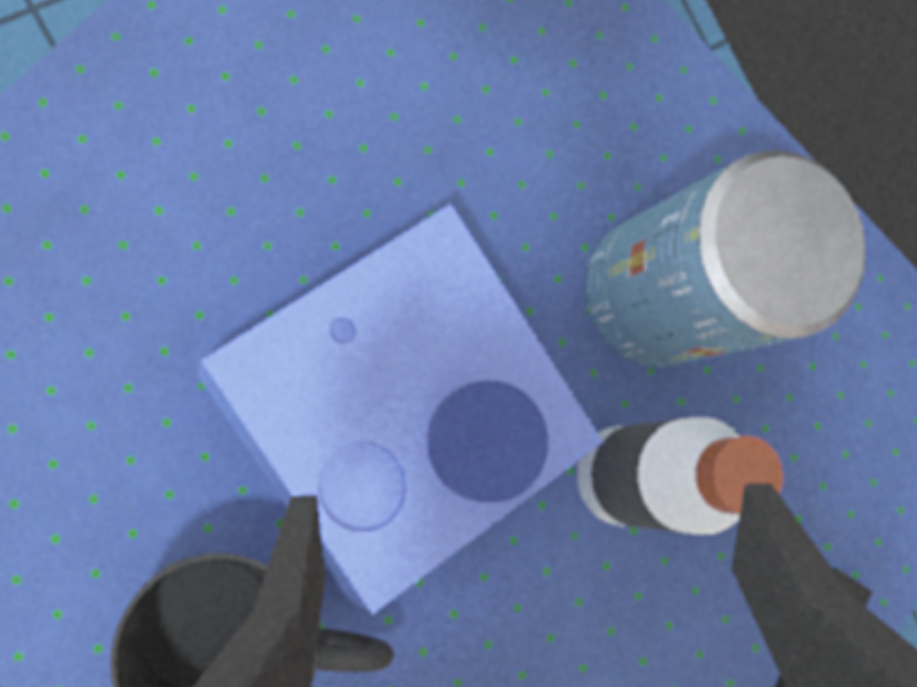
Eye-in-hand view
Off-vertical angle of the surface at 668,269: 0°
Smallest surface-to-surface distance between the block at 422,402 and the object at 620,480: 1.3 cm
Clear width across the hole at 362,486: 3.6 cm
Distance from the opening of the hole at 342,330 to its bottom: 0.5 cm
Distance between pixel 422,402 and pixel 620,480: 9.6 cm
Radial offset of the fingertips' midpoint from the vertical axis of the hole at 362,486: 1.8 cm
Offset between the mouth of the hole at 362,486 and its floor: 0.6 cm
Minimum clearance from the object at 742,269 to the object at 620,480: 3.0 cm
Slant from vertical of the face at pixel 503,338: 90°
